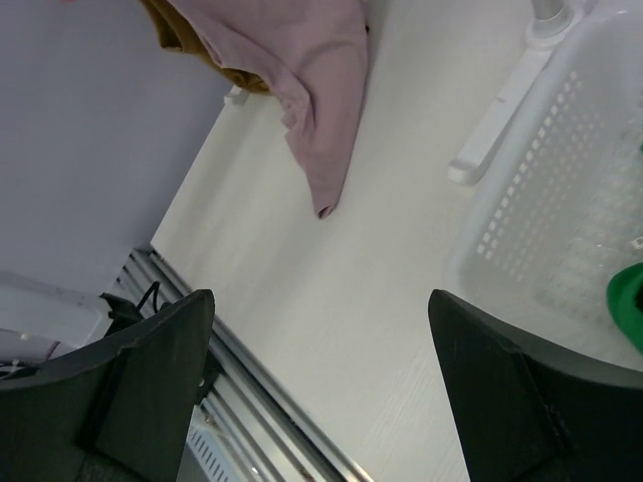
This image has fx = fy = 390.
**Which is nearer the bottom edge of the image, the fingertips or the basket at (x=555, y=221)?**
the fingertips

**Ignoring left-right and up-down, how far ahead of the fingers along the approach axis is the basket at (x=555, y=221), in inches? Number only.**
6.4

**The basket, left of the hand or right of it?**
right

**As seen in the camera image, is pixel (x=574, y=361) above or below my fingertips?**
below

